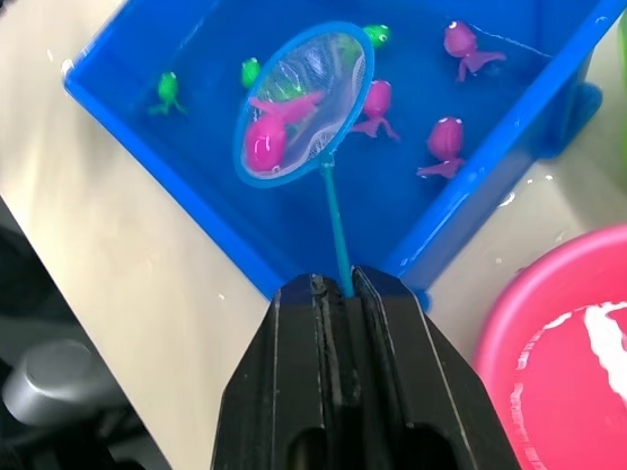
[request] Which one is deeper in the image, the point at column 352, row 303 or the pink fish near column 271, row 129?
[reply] The pink fish near column 271, row 129
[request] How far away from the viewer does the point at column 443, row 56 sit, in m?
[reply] Approximately 0.254 meters
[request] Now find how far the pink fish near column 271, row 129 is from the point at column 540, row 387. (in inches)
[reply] Approximately 6.6 inches
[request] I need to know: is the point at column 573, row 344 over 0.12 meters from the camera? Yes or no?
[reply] Yes
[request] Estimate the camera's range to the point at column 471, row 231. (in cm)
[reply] Approximately 22.6 centimeters
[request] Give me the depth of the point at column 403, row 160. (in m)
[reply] Approximately 0.247 meters
